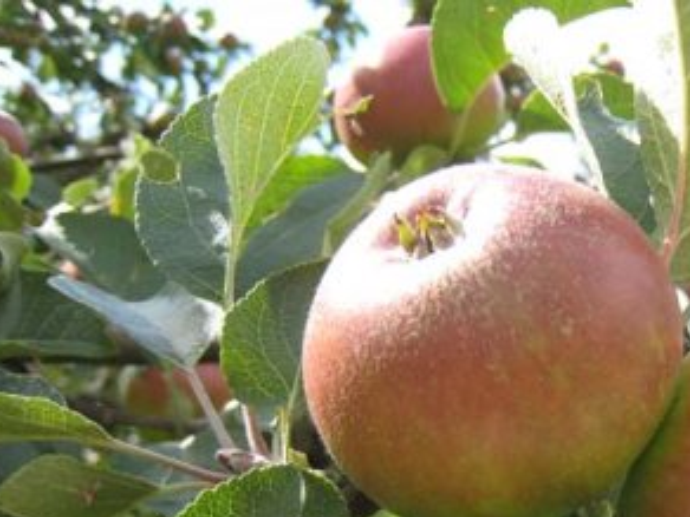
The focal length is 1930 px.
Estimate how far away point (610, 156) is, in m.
0.406
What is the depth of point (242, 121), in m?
0.408
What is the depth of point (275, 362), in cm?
40.8
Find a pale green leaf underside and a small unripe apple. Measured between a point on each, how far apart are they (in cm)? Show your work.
Pale green leaf underside: at (582, 112), depth: about 41.8 cm
Small unripe apple: at (492, 350), depth: about 33.3 cm
Gap in the image plane: about 5.5 cm
Depth gap = 41.8 - 33.3 = 8.5 cm
Straight-line distance = sqrt(gap in the image plane^2 + depth gap^2) = sqrt(5.5^2 + 8.5^2) = 10.1 cm
